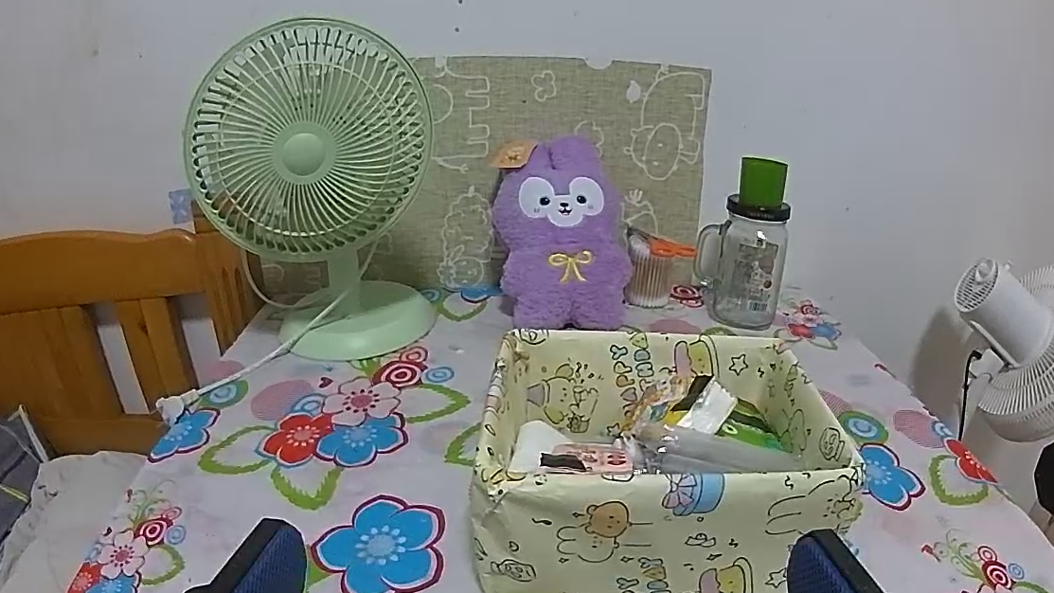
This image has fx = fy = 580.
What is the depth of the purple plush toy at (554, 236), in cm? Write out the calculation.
Physical size ~ 11.9 cm
Endpoints: (506, 243), (618, 228)
Size in pixels = sqrt((618 - 506)**2 + (243 - 228)**2) = 113 px
Distance from the camera = focal length * physical size / size in pixels = 580 * 11.9 / 113 = 61.1 cm
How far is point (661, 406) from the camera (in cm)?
34.6
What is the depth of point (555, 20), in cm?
57.9
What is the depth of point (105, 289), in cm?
62.4
